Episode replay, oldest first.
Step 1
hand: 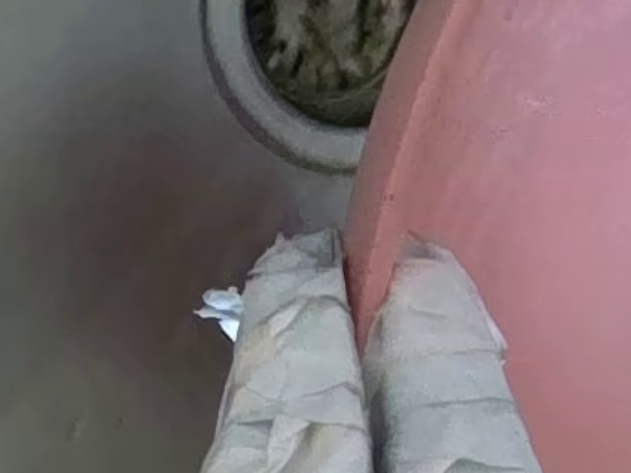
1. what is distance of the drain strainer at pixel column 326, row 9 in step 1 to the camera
It's 39.9 cm away.
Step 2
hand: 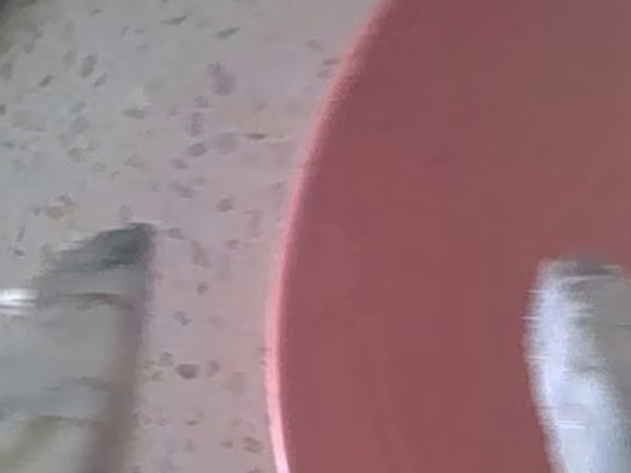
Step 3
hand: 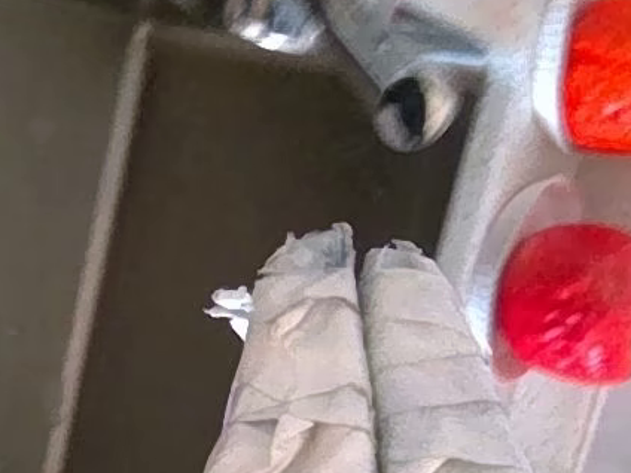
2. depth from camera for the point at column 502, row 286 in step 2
18.2 cm.
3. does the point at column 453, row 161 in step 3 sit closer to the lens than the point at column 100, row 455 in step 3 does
yes
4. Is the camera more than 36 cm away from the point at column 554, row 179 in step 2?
no
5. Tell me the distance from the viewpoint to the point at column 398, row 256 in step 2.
Maybe 17.2 cm.
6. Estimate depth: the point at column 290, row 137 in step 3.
Approximately 51.2 cm.
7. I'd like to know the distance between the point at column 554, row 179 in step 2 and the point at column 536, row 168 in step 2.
About 0.4 cm apart.
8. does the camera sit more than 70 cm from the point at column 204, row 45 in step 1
no
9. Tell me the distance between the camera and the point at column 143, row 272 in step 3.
55.5 cm.
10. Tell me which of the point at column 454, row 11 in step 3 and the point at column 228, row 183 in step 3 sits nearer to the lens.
The point at column 454, row 11 in step 3 is nearer the lens.
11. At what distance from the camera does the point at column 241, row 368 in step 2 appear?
Depth: 18.5 cm.
